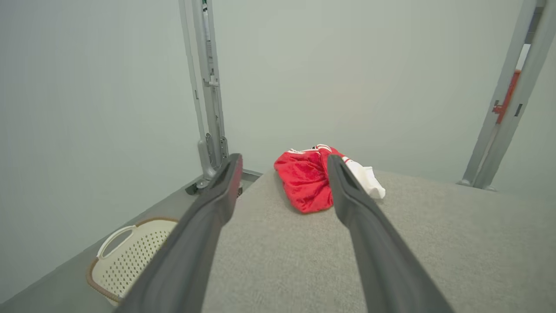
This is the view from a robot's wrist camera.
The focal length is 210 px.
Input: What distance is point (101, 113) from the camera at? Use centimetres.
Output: 59.7 cm
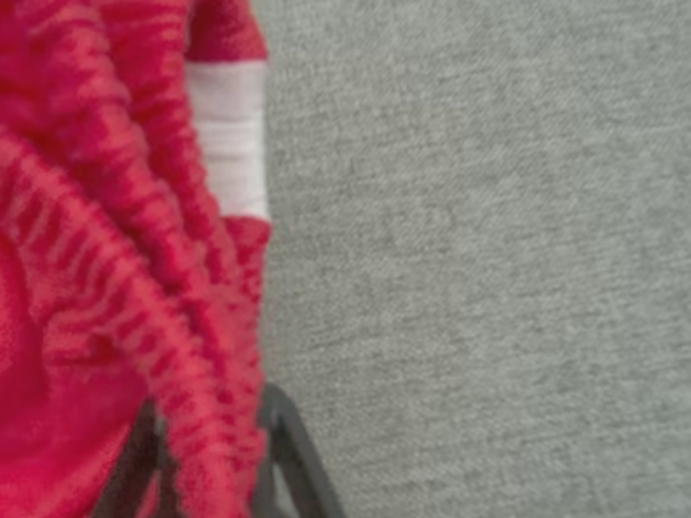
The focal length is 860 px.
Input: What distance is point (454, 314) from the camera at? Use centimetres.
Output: 14.2 cm
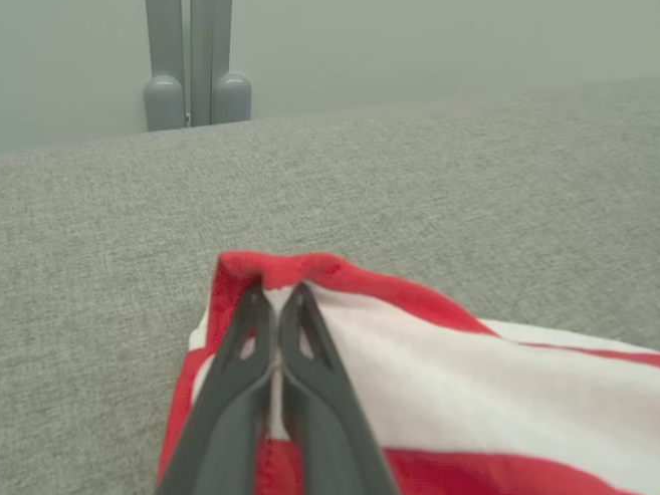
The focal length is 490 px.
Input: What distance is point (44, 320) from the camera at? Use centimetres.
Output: 12.2 cm
